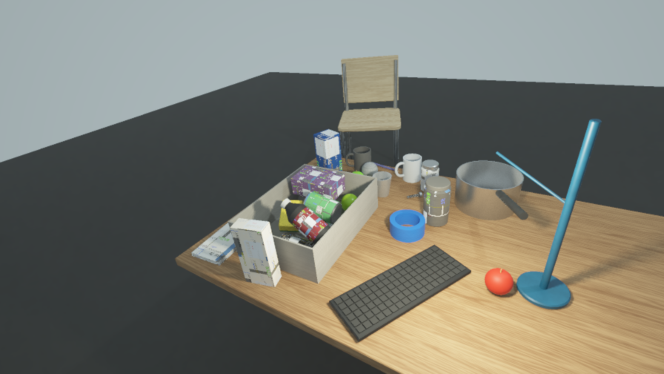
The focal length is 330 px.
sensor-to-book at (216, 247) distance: 105.5 centimetres
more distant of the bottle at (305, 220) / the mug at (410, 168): the mug
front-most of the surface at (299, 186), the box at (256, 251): the box at (256, 251)
